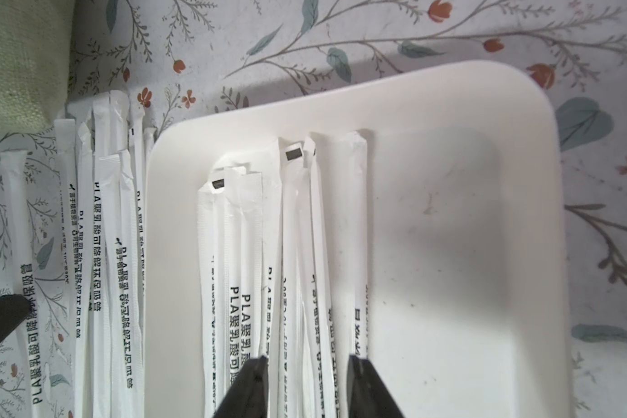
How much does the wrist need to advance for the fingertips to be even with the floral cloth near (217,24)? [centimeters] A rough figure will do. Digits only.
18
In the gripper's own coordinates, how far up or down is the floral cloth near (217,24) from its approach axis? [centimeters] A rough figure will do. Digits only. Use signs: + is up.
10
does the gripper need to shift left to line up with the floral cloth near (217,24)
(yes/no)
Yes.
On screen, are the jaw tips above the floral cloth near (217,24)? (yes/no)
No.
